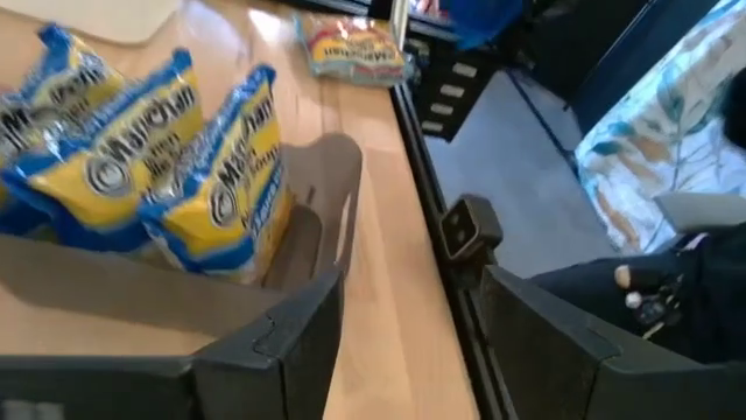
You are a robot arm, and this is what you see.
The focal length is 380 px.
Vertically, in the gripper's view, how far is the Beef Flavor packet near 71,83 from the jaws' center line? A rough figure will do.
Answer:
5 cm up
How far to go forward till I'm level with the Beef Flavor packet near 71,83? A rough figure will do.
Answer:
roughly 11 cm
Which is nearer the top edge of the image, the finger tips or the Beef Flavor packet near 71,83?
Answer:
the Beef Flavor packet near 71,83
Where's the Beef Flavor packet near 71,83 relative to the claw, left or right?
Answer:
left
